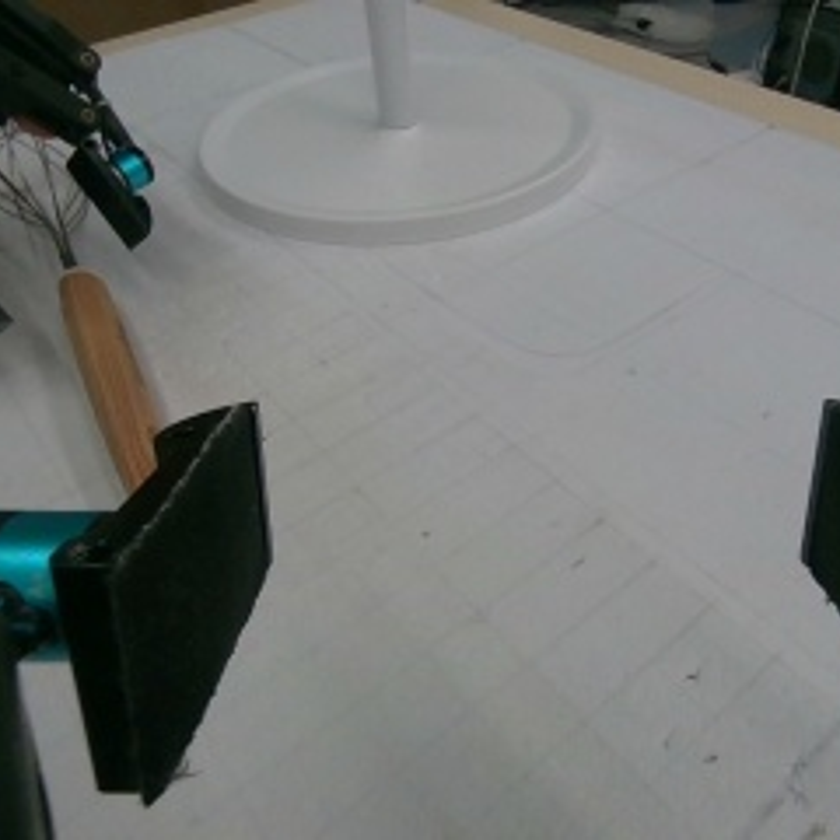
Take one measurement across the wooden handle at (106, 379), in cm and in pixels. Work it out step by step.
True span ≈ 1.8 cm
Endpoints: (87, 387), (139, 366)
Span in the image = √((139 − 87)² + (387 − 366)²) = 56 px
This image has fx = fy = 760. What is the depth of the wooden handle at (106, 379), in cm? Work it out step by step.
Depth = focal length × true span / span in the image = 760 × 1.8 / 56 = 24.4 cm
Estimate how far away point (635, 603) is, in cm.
20.0
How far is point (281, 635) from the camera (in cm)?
19.9
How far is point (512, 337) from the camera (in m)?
0.285
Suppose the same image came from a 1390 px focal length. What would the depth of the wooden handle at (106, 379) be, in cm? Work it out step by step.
Depth = focal length × true span / span in the image = 1390 × 1.8 / 56 = 44.7 cm
